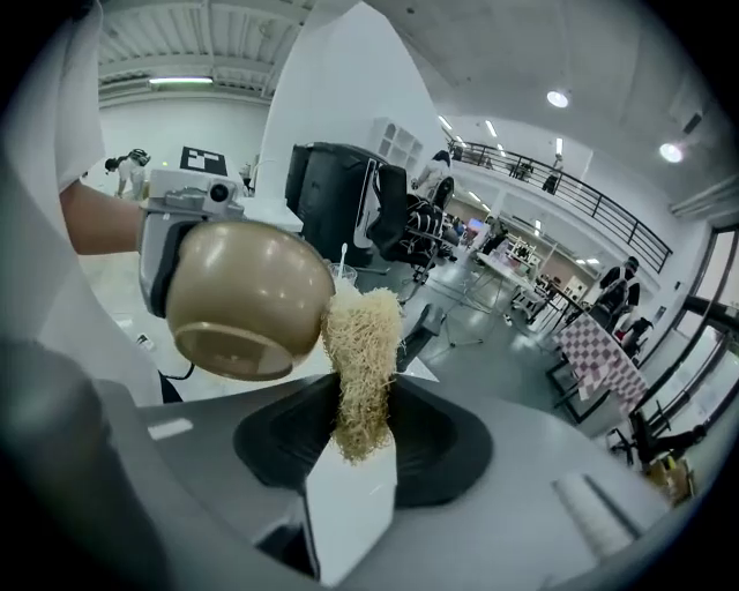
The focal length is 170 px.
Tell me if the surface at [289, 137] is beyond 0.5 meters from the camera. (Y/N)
Y.
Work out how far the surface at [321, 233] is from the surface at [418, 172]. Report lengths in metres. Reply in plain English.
About 2.79 meters apart.
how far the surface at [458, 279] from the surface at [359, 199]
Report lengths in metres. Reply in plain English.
That's roughly 2.19 meters.
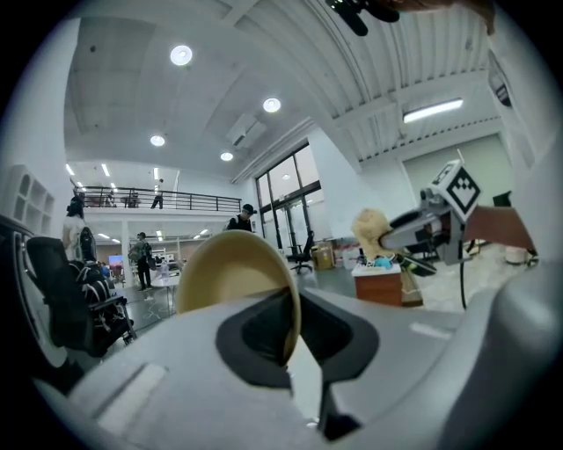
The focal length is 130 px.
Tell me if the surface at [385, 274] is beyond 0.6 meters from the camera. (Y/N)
Y.
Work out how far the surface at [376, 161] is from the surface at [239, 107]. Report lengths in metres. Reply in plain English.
About 4.79 meters apart.
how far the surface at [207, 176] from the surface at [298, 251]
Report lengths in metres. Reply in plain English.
That's roughly 5.96 meters.
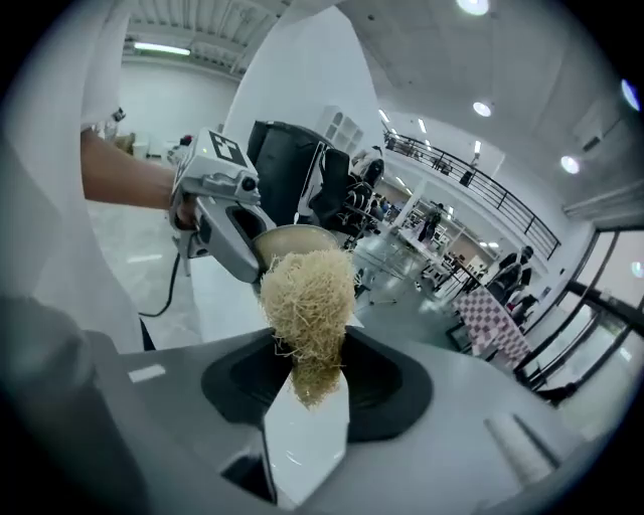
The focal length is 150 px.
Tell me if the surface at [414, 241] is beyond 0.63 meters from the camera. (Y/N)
Y.
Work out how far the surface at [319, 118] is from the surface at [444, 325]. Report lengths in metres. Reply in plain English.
About 3.97 meters apart.
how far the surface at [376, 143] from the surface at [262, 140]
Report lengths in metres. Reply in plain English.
That's roughly 3.34 meters.
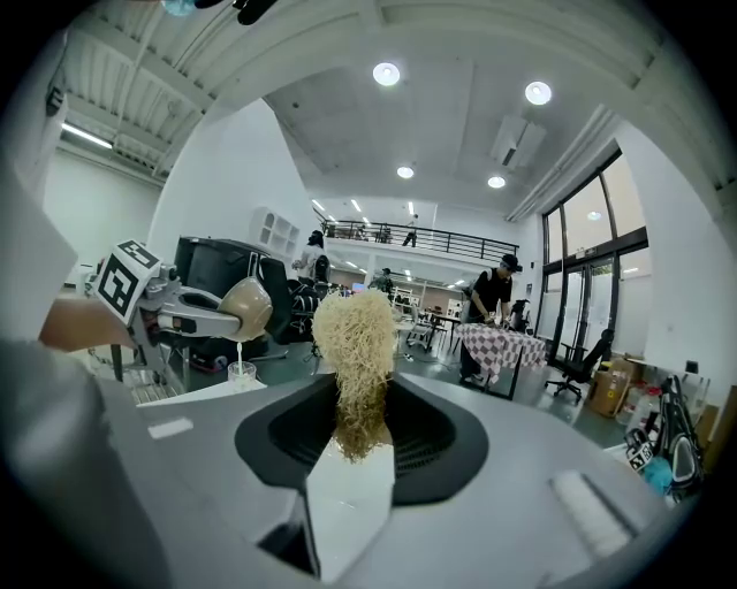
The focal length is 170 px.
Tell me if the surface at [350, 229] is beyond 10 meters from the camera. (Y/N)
N.
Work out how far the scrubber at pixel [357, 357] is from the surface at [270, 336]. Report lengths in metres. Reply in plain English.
About 2.01 meters apart.
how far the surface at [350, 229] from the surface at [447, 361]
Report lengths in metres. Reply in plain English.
That's roughly 6.30 meters.
